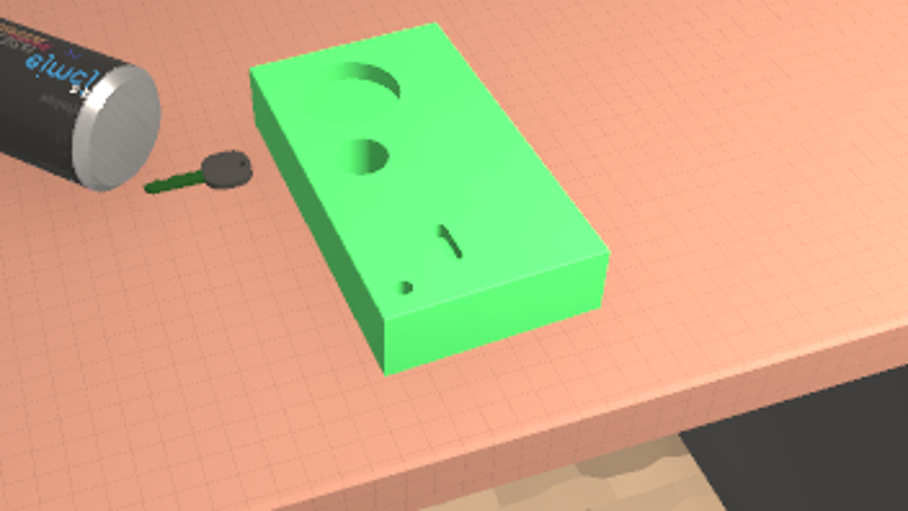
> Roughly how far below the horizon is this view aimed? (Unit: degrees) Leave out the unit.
45
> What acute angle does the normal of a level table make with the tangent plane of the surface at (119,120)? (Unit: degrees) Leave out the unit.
0
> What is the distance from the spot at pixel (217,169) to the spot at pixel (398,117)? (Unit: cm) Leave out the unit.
8
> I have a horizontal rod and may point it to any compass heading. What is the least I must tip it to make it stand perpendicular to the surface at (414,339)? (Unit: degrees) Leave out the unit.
0
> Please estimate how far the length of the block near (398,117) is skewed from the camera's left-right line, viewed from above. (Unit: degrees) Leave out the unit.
66
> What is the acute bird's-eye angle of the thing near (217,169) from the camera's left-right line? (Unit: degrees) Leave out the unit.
21
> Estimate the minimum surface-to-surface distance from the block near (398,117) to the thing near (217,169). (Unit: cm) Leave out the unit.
1
